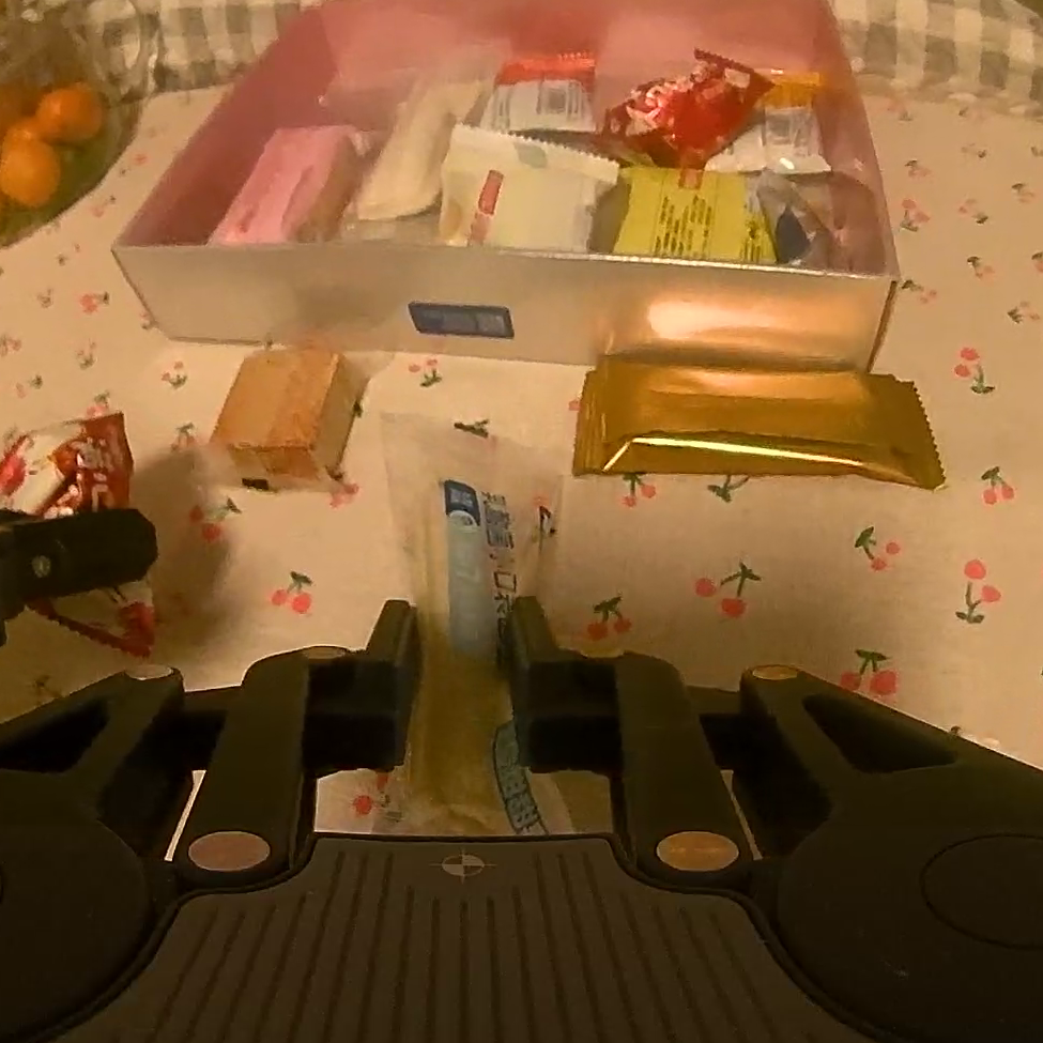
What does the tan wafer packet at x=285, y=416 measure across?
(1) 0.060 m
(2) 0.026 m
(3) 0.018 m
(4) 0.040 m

(4)

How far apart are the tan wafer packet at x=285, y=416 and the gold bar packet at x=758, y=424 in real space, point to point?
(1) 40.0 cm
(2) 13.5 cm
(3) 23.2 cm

(2)

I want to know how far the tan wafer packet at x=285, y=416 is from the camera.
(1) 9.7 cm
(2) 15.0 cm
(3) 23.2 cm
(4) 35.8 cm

(3)

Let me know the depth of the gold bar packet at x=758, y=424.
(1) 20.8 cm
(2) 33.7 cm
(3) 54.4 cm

(1)

